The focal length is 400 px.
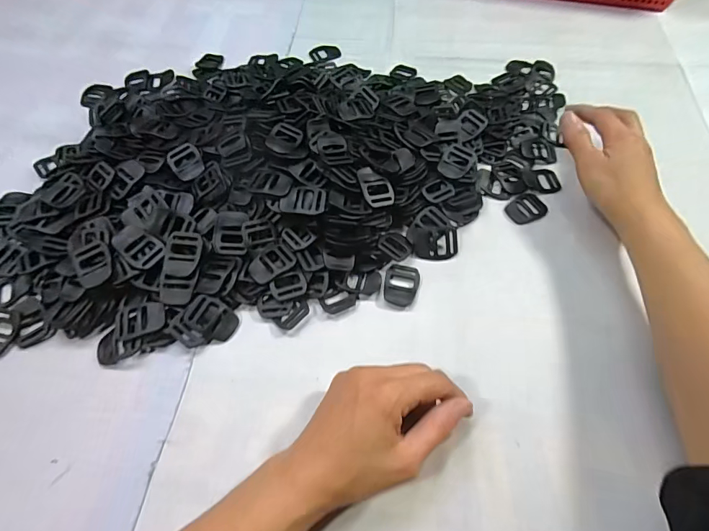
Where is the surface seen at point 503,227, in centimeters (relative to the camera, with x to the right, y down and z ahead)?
(13.9, -3.6, 37.8)

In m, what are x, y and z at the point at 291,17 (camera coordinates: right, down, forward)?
(-0.089, -0.352, 0.573)

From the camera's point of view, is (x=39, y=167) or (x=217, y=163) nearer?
(x=217, y=163)

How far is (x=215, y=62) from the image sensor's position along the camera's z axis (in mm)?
514

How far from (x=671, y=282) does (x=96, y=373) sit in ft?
1.377

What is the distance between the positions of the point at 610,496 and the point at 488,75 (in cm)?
45.0

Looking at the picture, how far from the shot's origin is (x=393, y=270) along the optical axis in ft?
1.159

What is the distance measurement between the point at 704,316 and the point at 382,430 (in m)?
0.210

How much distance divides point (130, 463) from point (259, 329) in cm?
12.5

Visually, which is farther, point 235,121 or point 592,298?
point 235,121

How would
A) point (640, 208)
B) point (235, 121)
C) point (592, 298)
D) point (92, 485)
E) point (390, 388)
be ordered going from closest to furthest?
1. point (390, 388)
2. point (92, 485)
3. point (640, 208)
4. point (592, 298)
5. point (235, 121)

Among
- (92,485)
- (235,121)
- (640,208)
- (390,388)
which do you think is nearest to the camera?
(390,388)

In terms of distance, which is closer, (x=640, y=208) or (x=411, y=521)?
(x=411, y=521)

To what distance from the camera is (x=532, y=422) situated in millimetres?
290

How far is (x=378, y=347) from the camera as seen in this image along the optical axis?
1.051 feet

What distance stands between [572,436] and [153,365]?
1.031 feet

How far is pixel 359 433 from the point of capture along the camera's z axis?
0.235 meters

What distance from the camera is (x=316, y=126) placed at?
0.374 metres

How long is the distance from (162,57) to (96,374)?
1.409 feet

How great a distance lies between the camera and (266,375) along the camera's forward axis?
30.7 cm

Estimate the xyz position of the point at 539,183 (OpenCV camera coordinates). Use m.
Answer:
(0.185, -0.082, 0.403)

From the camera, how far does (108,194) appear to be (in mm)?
361

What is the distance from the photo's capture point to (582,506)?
0.864 feet
